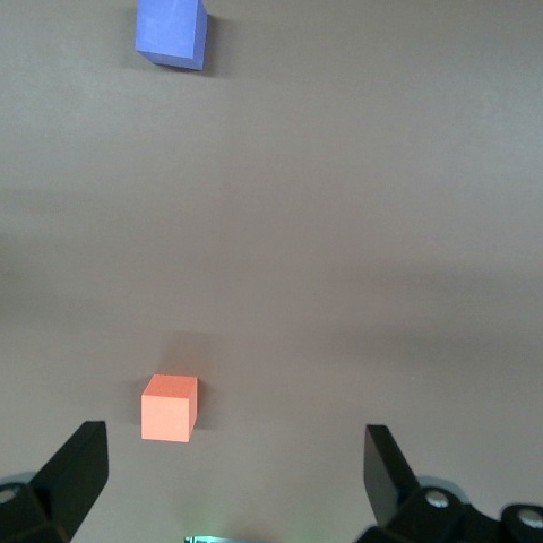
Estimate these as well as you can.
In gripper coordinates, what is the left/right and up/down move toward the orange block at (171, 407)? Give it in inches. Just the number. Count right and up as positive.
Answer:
(-4.3, -6.0)
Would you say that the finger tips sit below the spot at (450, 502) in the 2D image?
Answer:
no
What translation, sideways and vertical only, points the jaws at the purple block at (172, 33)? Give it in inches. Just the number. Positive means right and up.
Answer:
(-3.3, 10.5)
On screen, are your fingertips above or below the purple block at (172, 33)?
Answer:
below
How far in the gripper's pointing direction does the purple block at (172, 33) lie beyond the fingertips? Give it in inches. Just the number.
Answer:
12.1
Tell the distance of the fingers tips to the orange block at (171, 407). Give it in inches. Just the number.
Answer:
16.3
